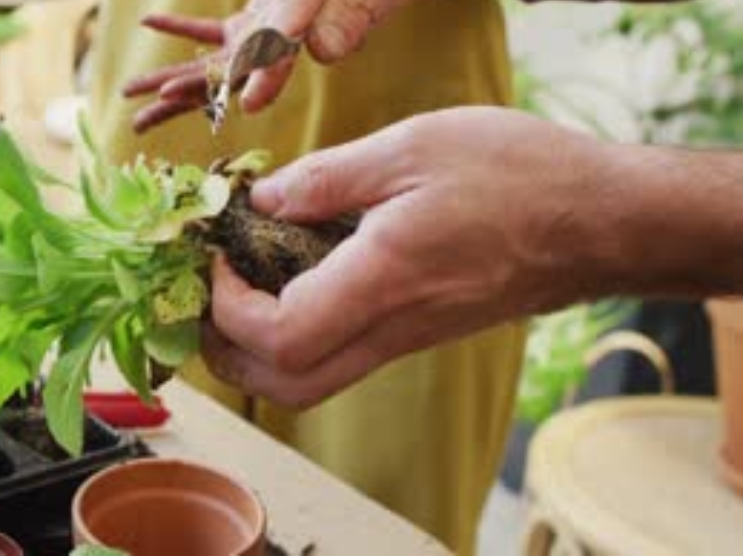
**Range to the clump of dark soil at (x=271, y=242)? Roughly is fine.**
I'd estimate 93 centimeters.

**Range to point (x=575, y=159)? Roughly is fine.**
I'd estimate 92 centimeters.

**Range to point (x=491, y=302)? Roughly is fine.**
I'd estimate 94 centimeters.

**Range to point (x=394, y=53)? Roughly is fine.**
I'd estimate 119 centimeters.

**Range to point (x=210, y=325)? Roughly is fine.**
I'd estimate 94 centimeters.

